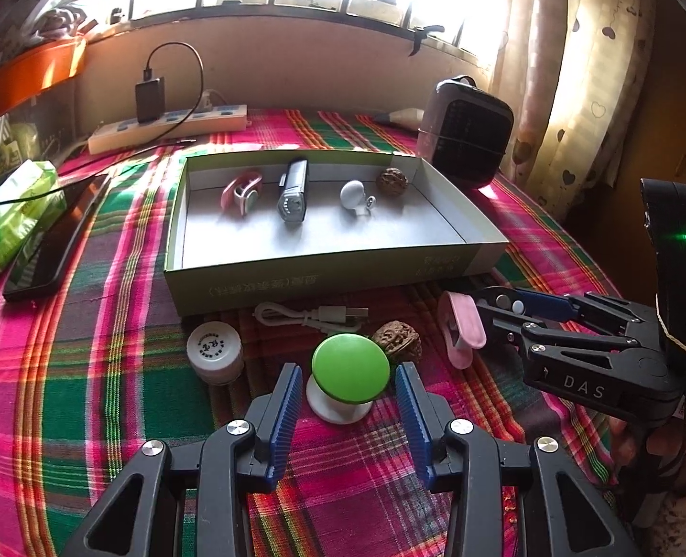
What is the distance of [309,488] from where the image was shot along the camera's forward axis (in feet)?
0.340

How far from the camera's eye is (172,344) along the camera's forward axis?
0.138 metres

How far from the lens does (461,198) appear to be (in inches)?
10.10

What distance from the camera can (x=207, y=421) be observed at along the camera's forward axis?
0.116m

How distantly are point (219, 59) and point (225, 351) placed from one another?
0.555m

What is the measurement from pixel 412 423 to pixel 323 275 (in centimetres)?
10.1

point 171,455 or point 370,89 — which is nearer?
point 171,455

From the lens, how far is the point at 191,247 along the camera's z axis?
0.619 ft

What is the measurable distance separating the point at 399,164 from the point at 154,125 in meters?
0.343

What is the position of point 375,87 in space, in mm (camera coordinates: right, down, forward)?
(68, -412, 534)

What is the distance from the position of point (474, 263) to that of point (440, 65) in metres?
0.584

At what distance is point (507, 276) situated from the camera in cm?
24.0

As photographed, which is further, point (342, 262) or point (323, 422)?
point (342, 262)

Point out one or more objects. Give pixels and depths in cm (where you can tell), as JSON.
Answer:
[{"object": "walnut", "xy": [392, 180], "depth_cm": 27.1}, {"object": "box", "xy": [330, 276], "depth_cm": 16.8}, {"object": "pink clip", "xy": [241, 192], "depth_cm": 22.8}, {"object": "green tissue pack", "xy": [6, 219]}]

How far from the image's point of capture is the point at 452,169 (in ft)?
1.084

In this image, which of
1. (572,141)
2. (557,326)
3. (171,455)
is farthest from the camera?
(572,141)

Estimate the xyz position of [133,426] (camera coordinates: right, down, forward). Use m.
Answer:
(-0.103, 0.070, 0.103)

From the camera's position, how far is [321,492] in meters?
0.103
